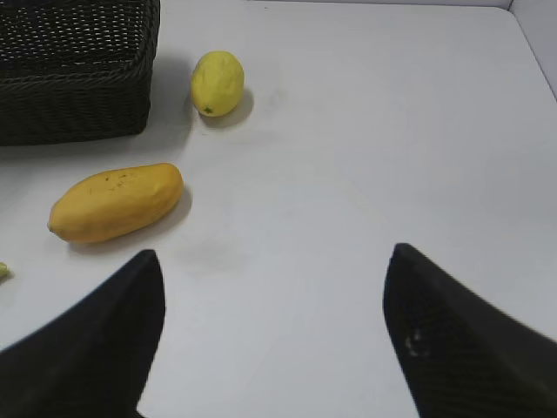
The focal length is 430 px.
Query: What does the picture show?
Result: A white tabletop holds a dark woven basket, a yellow lemon-like fruit and an orange-yellow oblong item, with two dark gripper fingers in the foreground.
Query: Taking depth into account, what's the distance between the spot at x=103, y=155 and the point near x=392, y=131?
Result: I'd say 326 mm.
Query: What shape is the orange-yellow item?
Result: A rounded, elongated oval
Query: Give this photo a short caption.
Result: Gripper over a white table
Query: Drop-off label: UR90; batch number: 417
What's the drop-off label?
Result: The drop-off label is UR90.
